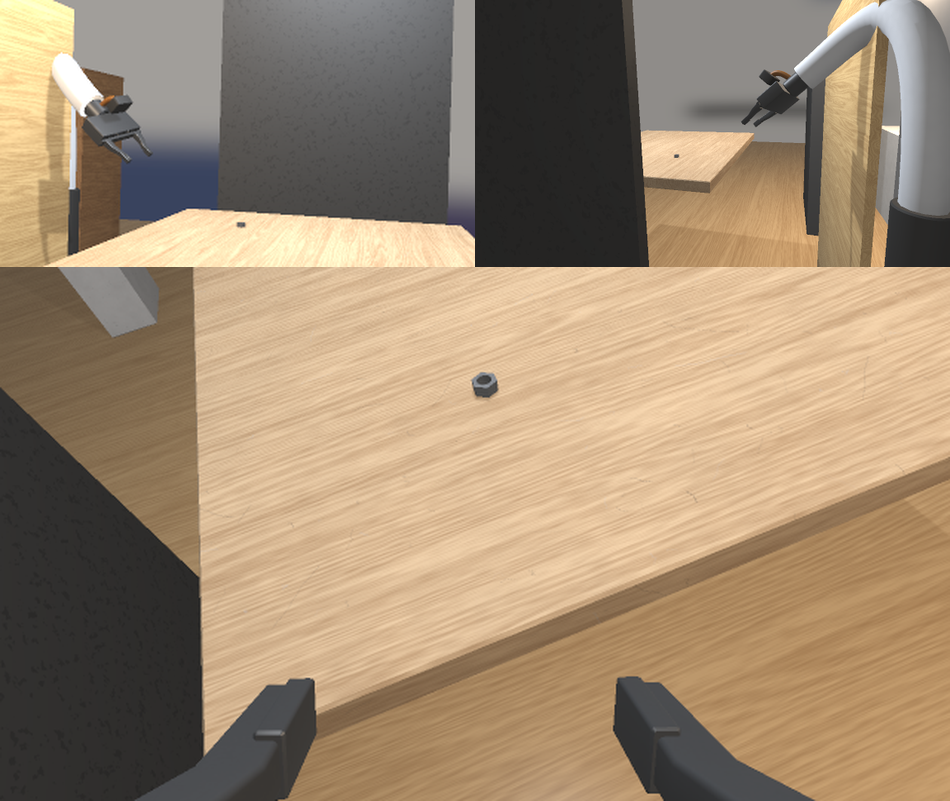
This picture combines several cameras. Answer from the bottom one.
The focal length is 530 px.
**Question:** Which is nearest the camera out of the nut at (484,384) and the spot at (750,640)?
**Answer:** The nut at (484,384).

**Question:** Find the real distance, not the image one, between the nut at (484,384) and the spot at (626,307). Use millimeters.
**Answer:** Approximately 137 mm.

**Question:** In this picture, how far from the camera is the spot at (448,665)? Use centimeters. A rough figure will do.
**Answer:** Approximately 26 cm.

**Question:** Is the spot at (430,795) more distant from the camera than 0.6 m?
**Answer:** Yep.

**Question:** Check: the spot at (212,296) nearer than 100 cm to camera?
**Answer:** Yep.

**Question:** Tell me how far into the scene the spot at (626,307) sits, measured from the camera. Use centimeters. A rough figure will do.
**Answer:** Approximately 41 cm.

